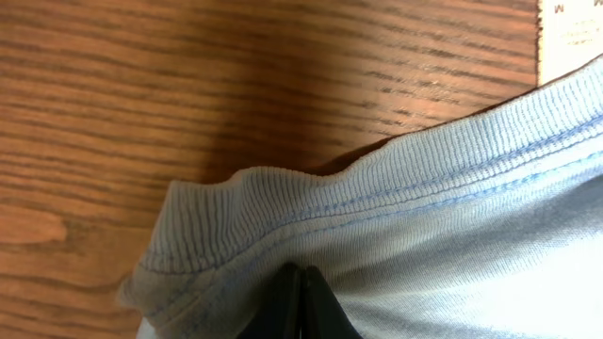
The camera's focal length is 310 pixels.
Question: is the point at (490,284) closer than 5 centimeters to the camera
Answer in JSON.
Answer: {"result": false}

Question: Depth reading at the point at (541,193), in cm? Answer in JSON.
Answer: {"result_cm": 8.7}

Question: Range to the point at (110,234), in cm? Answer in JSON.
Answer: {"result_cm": 9.9}

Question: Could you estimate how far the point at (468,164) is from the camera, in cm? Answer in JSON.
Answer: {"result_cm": 8.6}

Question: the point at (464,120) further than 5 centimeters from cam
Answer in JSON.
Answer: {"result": true}

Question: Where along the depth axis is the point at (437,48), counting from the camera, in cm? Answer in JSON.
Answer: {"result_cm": 8.1}

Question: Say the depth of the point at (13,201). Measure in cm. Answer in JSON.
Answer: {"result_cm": 9.9}

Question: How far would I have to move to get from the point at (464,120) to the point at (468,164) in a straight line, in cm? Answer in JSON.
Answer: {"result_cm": 1.2}

